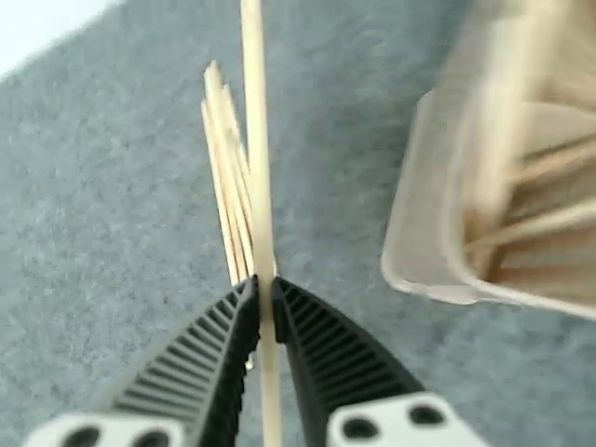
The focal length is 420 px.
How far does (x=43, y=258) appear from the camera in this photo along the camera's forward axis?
31.1 centimetres

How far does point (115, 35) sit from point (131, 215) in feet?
0.481

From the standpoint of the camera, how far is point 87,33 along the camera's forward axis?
338 mm

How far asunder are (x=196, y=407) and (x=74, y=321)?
10.38 inches

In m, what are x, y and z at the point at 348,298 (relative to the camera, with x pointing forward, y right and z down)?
(0.288, 0.036, 0.051)

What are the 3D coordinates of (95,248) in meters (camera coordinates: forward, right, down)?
(0.308, -0.147, 0.018)

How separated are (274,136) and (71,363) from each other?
216 mm

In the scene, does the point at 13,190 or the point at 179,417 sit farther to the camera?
the point at 13,190

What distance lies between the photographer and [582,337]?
272 millimetres

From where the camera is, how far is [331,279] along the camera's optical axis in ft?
0.954

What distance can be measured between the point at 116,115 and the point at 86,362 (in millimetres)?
183

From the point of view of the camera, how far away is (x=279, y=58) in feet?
1.047

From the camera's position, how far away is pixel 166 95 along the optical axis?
0.322 metres

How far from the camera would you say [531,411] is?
0.268 meters

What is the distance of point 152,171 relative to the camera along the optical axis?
12.34 inches

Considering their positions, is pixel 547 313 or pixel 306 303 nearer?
pixel 306 303

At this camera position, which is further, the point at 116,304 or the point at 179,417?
the point at 116,304

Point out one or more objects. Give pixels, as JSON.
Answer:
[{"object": "basket", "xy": [438, 252]}]
